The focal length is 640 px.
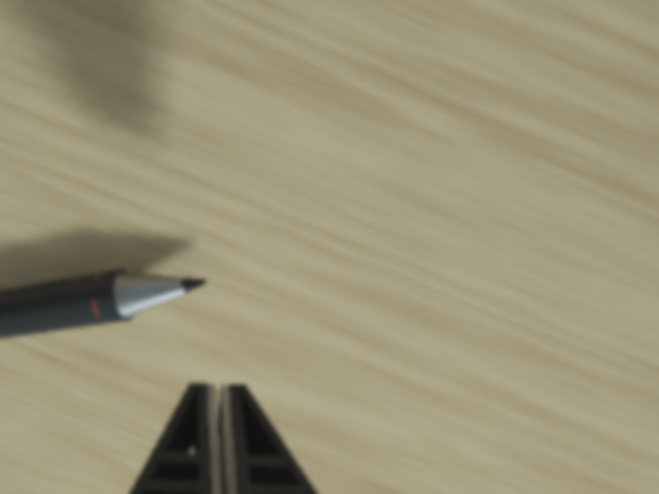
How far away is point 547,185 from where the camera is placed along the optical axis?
0.136 metres

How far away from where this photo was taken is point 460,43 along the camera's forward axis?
0.117 metres

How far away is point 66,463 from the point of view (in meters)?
0.205

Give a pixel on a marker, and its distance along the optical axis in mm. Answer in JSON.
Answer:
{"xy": [17, 311], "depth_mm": 146}

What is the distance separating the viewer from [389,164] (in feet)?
0.434

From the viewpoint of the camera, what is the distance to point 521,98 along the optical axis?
4.87 inches

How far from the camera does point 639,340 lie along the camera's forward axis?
0.531 feet
